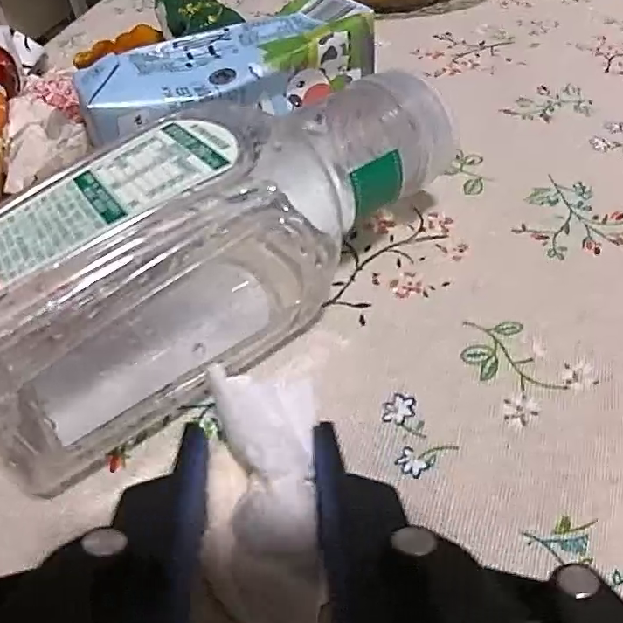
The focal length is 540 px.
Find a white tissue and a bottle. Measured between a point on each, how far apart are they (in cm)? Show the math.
White tissue: pixel (262, 563), depth ≈ 9.9 cm
Bottle: pixel (78, 314), depth ≈ 10.5 cm
Gap in the image plane ≈ 6.2 cm
Depth gap = 10.5 - 9.9 = 0.6 cm
Total distance = sqrt(gap in the image plane^2 + depth gap^2) = sqrt(6.2^2 + 0.6^2) = 6.2 cm
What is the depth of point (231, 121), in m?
0.128
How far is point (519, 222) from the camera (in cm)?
16.4
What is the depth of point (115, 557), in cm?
7.4
